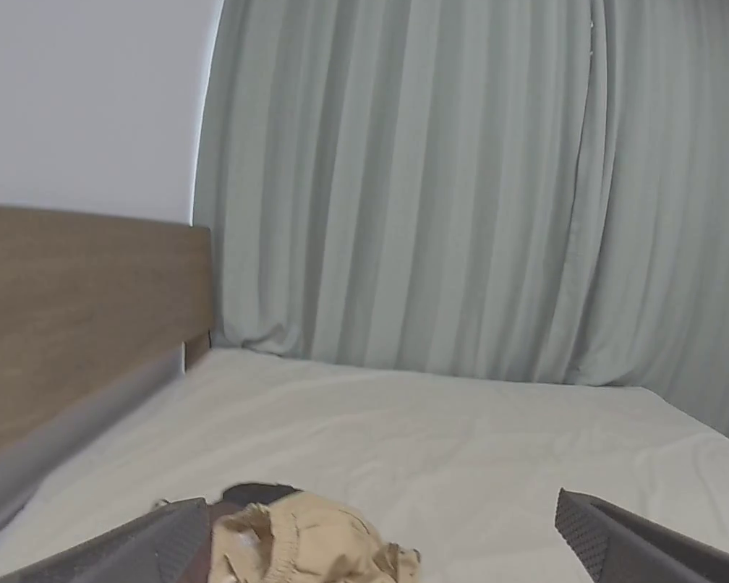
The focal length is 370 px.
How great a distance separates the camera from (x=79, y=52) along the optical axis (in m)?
0.638

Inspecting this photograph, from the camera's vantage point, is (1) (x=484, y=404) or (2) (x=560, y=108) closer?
(1) (x=484, y=404)

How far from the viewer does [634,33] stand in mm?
1272

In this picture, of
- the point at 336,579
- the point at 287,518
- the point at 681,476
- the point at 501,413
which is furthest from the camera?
the point at 501,413

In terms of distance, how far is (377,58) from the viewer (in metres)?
1.333

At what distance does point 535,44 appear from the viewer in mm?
1327

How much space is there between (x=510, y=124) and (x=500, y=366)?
99.8 centimetres

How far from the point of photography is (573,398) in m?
1.303

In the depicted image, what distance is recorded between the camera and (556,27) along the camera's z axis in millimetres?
1295

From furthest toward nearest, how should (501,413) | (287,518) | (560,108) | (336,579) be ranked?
(560,108) → (501,413) → (287,518) → (336,579)

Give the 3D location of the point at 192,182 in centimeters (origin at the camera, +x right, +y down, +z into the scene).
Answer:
(-65.0, -41.7, 133.3)

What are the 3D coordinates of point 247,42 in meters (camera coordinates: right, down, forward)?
(-0.442, -0.945, 1.247)

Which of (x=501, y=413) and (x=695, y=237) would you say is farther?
(x=695, y=237)

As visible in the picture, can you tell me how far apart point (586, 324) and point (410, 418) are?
1000 millimetres

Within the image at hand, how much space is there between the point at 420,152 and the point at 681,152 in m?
1.218

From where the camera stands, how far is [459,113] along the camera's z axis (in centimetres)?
134.3

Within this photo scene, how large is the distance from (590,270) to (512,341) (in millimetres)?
442

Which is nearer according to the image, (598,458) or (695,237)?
(598,458)

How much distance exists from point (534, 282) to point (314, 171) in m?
0.983

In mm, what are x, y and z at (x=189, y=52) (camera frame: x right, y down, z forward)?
(-614, -843, 1127)

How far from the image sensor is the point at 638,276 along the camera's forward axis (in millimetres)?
1404

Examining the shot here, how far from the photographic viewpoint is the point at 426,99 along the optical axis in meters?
1.359

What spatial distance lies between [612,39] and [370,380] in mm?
1769
